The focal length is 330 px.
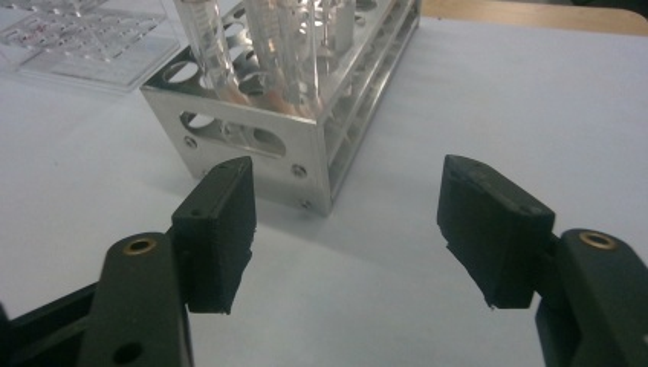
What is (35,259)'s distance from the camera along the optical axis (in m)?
0.197

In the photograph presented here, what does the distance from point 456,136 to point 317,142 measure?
12.7 cm

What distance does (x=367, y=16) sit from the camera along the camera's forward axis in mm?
197

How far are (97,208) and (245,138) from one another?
0.397 feet

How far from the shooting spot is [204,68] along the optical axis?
17.5 centimetres

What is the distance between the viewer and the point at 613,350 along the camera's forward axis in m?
0.047

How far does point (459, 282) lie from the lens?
0.170 metres

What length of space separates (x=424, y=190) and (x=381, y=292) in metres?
0.073

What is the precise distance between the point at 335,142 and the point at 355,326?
0.307 ft

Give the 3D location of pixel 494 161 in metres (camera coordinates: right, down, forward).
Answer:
(0.113, -0.014, 0.218)

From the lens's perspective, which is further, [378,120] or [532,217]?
[378,120]

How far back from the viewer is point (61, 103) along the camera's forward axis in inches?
11.77

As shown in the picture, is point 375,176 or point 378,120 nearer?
point 375,176

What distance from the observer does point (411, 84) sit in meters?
0.276

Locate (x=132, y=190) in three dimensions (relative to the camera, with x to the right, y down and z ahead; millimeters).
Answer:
(-130, 5, 225)

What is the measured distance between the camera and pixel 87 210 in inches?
8.56

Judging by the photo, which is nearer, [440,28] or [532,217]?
[532,217]

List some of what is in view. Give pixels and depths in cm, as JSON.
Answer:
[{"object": "tubes", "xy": [208, 46], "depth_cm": 16.9}]
